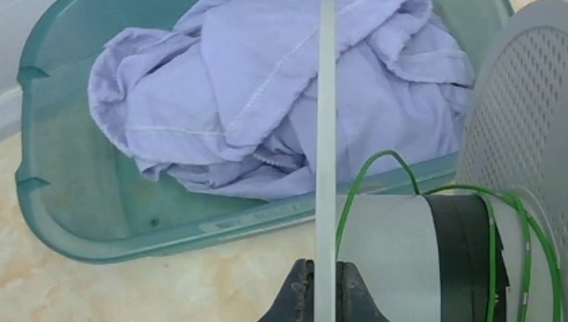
From the viewpoint of this photo, the spot at pixel (49, 46) is 0.486 metres away.
From the viewpoint of this photo, the spot at pixel (61, 213) is 0.423 metres away.
From the viewpoint of this photo, the spot at pixel (465, 294) is 0.146 metres away.
